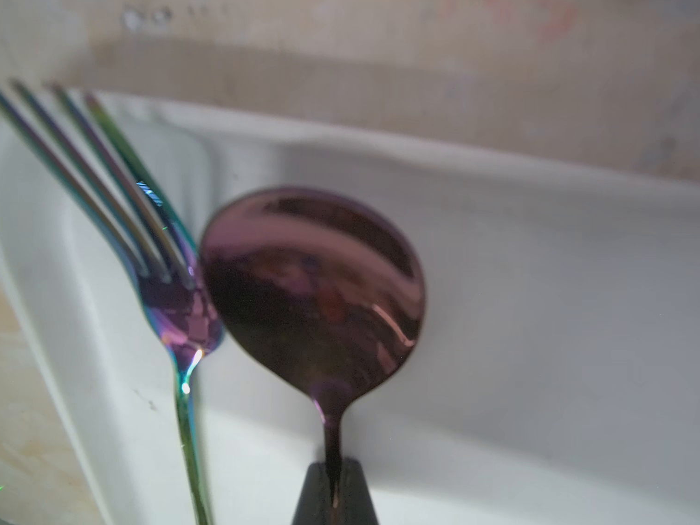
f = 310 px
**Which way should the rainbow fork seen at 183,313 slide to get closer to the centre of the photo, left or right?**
Right

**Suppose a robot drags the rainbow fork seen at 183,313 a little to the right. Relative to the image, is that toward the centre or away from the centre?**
Toward the centre

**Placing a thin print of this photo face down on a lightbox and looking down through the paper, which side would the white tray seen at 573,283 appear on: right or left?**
Left

